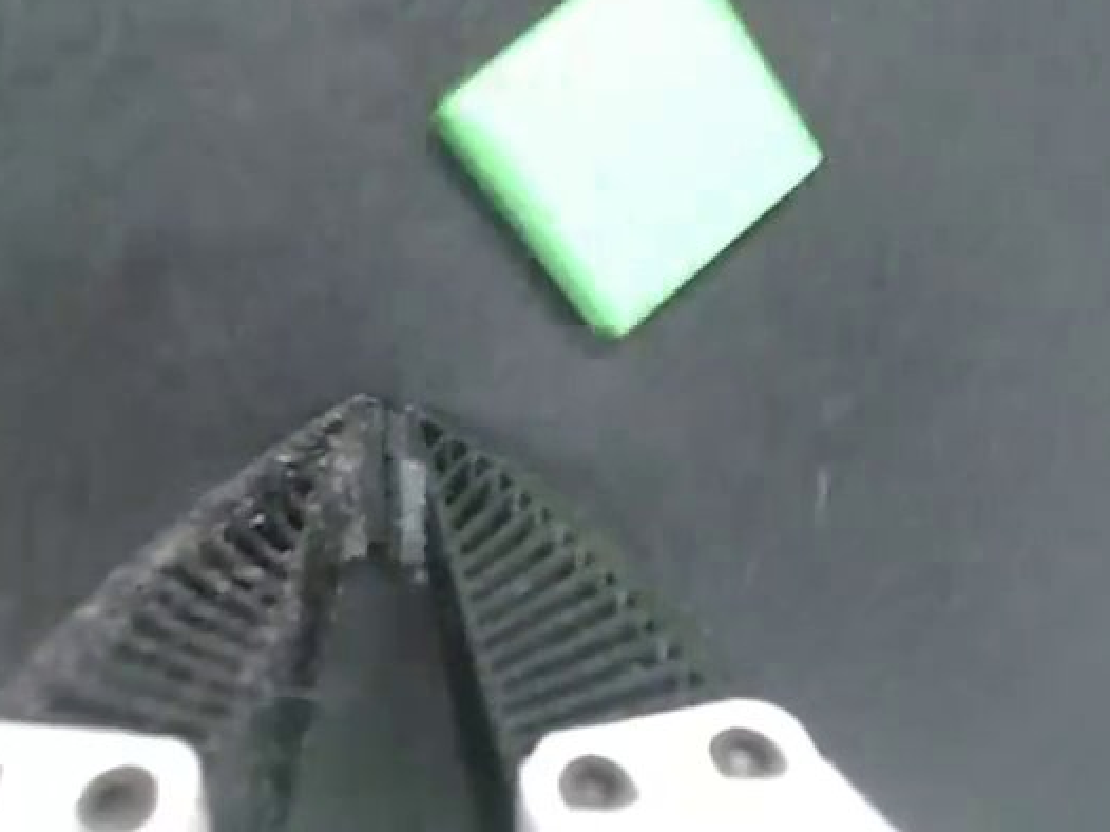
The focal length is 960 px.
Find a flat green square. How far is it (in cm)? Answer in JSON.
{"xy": [632, 125], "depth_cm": 12.4}
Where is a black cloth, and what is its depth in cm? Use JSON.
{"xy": [36, 93], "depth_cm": 11.1}
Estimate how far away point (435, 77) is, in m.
0.122
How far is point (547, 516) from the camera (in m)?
0.105
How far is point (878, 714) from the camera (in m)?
0.150
